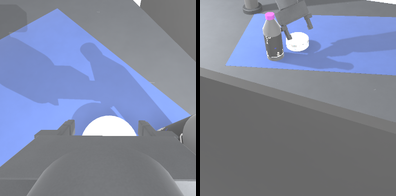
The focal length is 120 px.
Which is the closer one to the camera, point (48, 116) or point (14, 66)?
point (48, 116)

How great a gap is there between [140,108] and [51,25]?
1.054ft

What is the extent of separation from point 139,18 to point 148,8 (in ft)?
1.491

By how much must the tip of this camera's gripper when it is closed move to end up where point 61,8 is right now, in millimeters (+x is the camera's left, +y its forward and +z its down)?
(119, 205, -300)

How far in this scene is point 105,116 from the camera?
7.51 inches

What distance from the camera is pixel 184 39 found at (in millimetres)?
522

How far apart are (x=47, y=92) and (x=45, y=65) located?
7.0 centimetres

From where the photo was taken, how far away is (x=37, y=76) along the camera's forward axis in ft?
0.903

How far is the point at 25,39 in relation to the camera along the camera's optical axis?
12.84 inches

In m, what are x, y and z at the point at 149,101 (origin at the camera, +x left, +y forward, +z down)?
(-0.099, 0.226, 0.008)

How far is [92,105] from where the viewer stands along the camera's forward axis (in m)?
0.236

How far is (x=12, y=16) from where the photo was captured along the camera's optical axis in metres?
0.369

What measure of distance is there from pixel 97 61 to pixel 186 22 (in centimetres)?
48.9

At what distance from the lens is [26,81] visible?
0.273 metres

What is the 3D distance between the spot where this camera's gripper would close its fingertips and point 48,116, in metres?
0.129

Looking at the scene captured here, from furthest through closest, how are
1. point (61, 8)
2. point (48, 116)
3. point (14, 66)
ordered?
point (61, 8) → point (14, 66) → point (48, 116)

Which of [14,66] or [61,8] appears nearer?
[14,66]

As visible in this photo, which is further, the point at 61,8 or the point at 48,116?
the point at 61,8

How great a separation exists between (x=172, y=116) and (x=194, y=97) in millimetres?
62

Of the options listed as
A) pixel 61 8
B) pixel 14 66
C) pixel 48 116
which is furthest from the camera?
pixel 61 8

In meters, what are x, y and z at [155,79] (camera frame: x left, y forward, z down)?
(-0.119, 0.243, -0.038)

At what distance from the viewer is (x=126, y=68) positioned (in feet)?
0.855

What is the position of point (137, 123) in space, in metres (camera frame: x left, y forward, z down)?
(-0.072, 0.212, 0.047)

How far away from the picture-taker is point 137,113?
0.721ft

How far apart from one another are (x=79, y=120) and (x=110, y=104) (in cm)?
6.5
